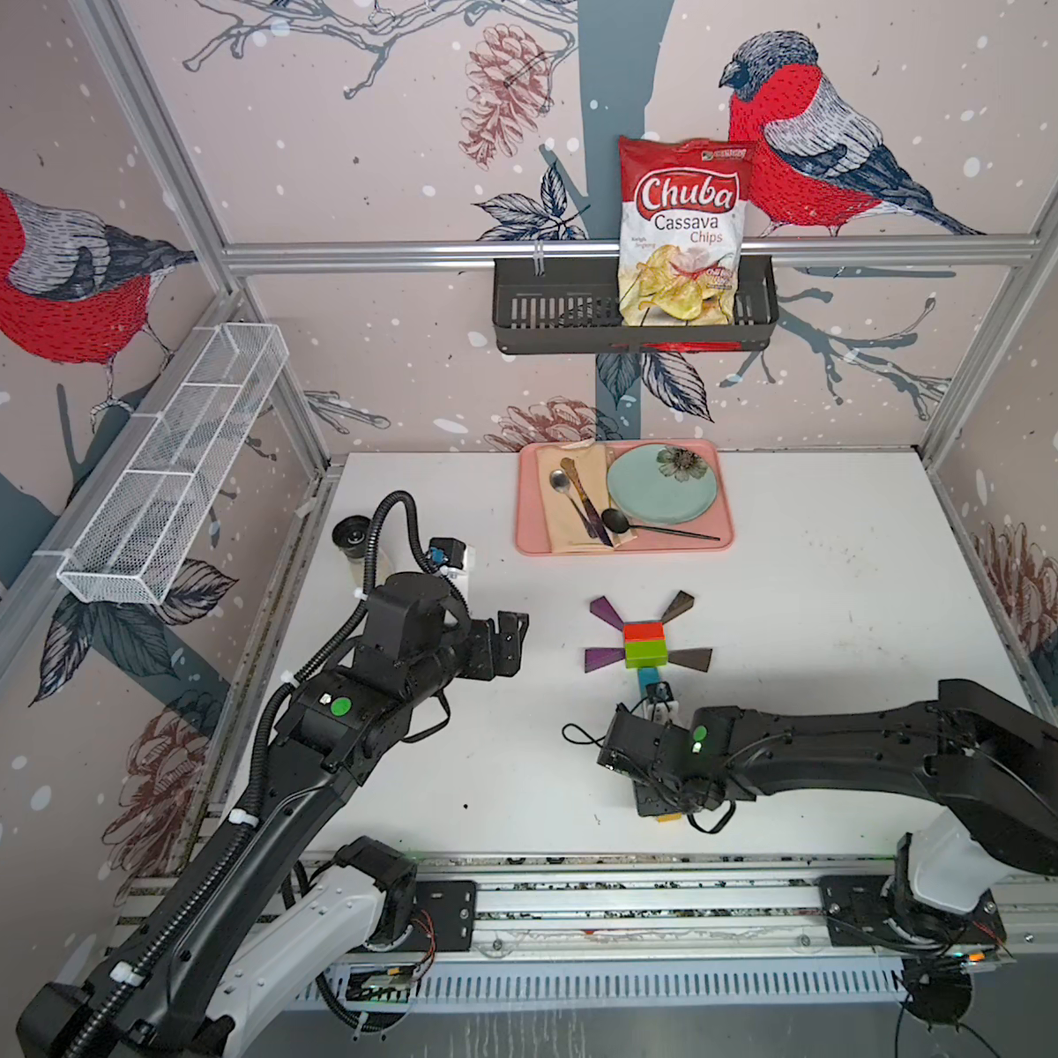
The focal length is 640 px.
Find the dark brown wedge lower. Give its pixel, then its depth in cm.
(682, 601), 99.2 cm
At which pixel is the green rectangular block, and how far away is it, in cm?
(642, 652), 94.4 cm
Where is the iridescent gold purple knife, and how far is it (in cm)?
(567, 461), 121.0 cm
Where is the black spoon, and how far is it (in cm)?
(613, 519), 111.5 cm
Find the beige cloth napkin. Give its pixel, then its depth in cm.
(575, 477), 118.6 cm
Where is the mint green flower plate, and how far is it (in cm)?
(659, 483), 117.7 cm
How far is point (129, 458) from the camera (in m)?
0.728
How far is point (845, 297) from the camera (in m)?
1.029
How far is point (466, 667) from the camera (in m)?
0.658
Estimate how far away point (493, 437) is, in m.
1.249
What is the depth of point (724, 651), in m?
0.966
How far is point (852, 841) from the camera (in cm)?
81.0
